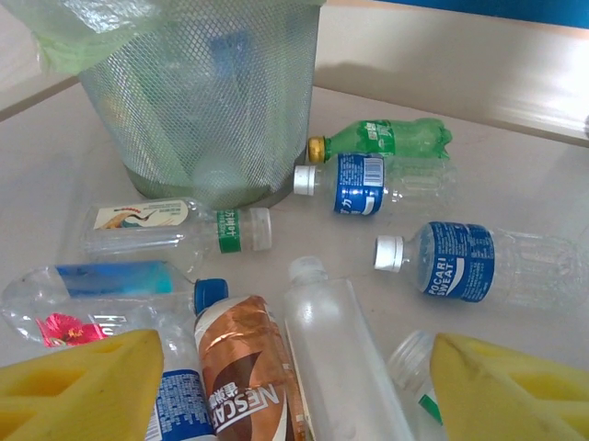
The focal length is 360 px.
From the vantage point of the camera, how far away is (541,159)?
455 millimetres

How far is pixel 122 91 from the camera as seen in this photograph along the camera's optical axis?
0.906ft

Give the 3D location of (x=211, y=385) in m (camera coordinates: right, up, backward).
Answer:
(-0.050, -0.102, -0.222)

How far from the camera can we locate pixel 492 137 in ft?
1.612

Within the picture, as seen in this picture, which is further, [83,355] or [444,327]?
[444,327]

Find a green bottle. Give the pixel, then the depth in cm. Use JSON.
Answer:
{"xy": [386, 138], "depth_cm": 39.4}

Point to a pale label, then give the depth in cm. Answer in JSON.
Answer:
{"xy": [156, 221], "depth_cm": 30.6}

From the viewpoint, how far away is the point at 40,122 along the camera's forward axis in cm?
53.2

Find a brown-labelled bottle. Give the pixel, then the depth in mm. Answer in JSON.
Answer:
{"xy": [244, 367], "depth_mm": 219}

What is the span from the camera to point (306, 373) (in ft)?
0.746

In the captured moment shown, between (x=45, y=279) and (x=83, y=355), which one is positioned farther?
(x=45, y=279)

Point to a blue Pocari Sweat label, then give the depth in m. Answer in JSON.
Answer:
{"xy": [460, 259], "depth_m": 0.278}

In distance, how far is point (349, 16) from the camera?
533 millimetres

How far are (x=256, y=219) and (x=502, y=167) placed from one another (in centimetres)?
32.1

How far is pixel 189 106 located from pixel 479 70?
42.2 centimetres

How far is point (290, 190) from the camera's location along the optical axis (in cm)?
41.4

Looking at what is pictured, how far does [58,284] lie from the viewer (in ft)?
0.896

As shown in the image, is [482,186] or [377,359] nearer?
[377,359]

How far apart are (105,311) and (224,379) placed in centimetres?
11.0

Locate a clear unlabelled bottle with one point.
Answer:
(336, 358)

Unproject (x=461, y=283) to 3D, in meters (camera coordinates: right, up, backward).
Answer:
(0.132, -0.049, -0.281)

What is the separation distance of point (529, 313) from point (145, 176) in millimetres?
371
